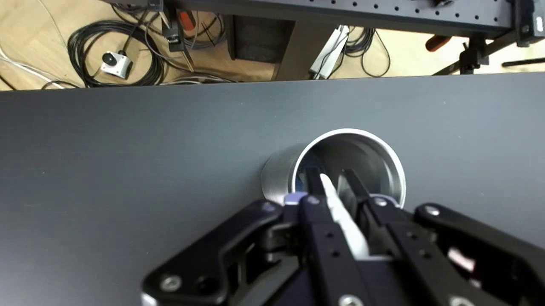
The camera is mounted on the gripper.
Q1. Between the spot at pixel (393, 57) and the spot at pixel (47, 136), which is at greater depth?
A1. spot at pixel (393, 57)

Q2. Between the spot at pixel (218, 222) and the spot at pixel (252, 55), which is at greater depth?
A2. spot at pixel (252, 55)

Q3. Between the spot at pixel (31, 248) and the spot at pixel (448, 202), which is at greater depth?
A3. spot at pixel (448, 202)

Q4. Estimate the distance between the camera and the spot at pixel (163, 61). [centimeters] Just the number.
A4. 117.5

Q5. What is the distance between the spot at pixel (31, 248) and the spot at pixel (448, 202), measured point to point? [centimeters] Just the number.
A5. 58.9

